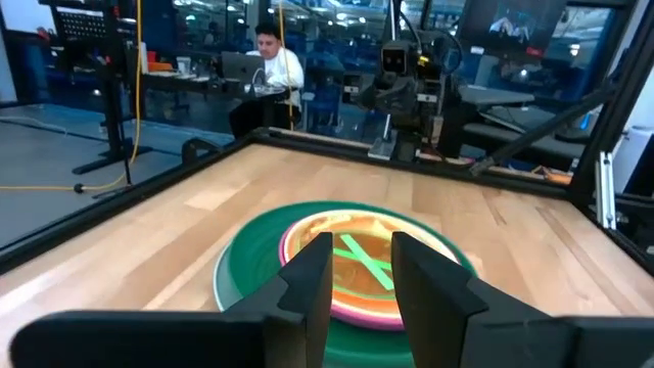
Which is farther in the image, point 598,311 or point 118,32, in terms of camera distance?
point 118,32

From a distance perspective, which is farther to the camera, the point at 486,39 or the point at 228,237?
the point at 486,39

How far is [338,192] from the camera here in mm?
596

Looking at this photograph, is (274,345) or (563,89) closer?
(274,345)

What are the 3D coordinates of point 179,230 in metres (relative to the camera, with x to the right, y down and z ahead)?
(-0.193, 0.055, 0.423)

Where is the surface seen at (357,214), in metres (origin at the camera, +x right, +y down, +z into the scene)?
(0.035, 0.035, 0.429)

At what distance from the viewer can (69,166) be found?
262.4 cm

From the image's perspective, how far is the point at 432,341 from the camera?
0.073 m

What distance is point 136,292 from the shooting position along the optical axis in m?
0.315

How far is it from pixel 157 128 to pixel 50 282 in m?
4.013

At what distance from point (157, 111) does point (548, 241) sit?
13.602 feet

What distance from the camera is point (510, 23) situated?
40.33 inches

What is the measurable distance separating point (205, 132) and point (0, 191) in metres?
1.881

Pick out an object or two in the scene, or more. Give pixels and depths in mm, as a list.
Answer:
- seated person [268, 50]: 2395 mm

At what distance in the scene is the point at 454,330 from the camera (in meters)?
0.063

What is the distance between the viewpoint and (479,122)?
104.6 centimetres

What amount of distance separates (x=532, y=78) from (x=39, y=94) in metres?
5.243

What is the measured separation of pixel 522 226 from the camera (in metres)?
0.552
